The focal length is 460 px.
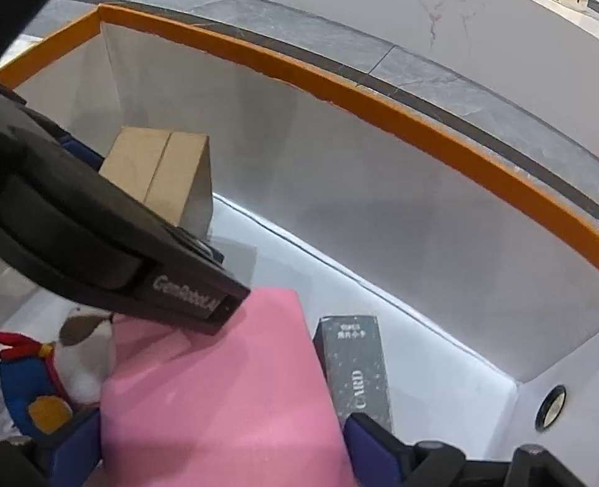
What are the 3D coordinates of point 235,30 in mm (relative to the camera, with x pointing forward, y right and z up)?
(1196, -156, 600)

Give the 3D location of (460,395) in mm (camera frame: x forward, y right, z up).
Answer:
(231, 89, -78)

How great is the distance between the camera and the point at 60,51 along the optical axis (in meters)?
0.22

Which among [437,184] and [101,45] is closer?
[437,184]

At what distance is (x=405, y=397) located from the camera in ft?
0.75

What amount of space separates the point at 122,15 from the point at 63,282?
19.8 centimetres

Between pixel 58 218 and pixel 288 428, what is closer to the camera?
pixel 58 218

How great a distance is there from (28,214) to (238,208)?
0.691 ft

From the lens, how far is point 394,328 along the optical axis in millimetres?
249

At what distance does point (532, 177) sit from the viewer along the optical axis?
3.218ft

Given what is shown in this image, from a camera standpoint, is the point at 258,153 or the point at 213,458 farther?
the point at 258,153

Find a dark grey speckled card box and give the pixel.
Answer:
[355,368]

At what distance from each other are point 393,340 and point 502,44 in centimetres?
109.2

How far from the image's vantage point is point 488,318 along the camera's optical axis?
0.22 m

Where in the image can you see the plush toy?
[60,368]

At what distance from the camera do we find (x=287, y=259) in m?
0.27

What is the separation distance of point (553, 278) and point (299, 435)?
0.429 ft

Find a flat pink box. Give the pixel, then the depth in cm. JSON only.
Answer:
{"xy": [234, 418], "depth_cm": 11.7}

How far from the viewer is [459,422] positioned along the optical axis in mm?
224

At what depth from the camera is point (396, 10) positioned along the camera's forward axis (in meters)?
1.14
